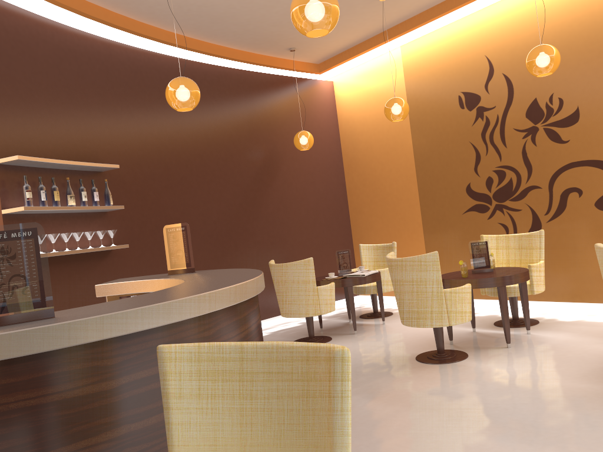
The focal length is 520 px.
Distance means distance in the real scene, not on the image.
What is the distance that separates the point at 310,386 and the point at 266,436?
10.6 inches

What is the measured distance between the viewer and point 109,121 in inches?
233

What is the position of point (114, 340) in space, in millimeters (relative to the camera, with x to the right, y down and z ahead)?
(-782, 479, 2184)

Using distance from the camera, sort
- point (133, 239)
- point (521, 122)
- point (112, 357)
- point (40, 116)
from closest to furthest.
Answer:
point (112, 357)
point (40, 116)
point (133, 239)
point (521, 122)

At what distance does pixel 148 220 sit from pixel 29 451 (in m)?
4.44

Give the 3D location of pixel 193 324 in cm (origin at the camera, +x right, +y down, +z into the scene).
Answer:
(-51, 47, 248)

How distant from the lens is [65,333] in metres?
2.03

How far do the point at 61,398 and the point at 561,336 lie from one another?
4619mm

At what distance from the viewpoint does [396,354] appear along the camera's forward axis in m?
5.17

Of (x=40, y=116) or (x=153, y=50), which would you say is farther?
(x=153, y=50)

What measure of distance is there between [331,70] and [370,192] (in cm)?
211

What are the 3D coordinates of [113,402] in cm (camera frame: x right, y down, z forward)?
(-78, 73, 216)

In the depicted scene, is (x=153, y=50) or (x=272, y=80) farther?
(x=272, y=80)

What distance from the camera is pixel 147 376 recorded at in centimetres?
227

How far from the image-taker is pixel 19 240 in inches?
86.4

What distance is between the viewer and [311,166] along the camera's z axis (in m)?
8.50

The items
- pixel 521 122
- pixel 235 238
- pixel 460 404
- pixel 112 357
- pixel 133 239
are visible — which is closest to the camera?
pixel 112 357

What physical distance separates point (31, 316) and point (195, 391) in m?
0.92

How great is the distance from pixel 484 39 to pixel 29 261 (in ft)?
20.5

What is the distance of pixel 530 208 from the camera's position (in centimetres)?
645

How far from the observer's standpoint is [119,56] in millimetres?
6154

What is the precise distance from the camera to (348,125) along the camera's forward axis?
8771mm

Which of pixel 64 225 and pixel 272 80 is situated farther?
pixel 272 80
